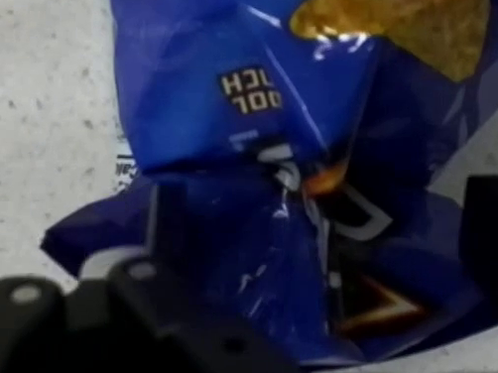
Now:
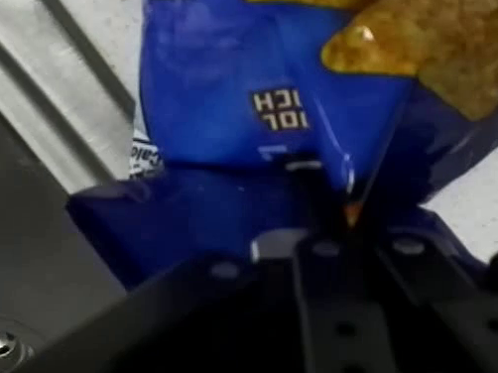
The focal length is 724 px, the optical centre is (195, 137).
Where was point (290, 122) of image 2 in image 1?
moved
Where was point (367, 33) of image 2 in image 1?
moved
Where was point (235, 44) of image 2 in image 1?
moved
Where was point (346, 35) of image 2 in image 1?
moved
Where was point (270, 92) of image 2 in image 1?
moved
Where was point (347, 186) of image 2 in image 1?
moved
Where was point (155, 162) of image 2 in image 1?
moved
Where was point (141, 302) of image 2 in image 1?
on the gripper
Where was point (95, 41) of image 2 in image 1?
out of view
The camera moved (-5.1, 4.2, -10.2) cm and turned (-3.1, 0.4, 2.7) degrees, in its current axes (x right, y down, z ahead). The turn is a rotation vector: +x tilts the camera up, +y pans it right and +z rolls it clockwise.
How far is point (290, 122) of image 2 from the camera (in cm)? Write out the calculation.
In image 1: it moved, so can't triangulate
Estimated depth ≈ 14.8 cm
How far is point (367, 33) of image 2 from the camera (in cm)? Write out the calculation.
In image 1: it moved, so can't triangulate
Estimated depth ≈ 13.3 cm
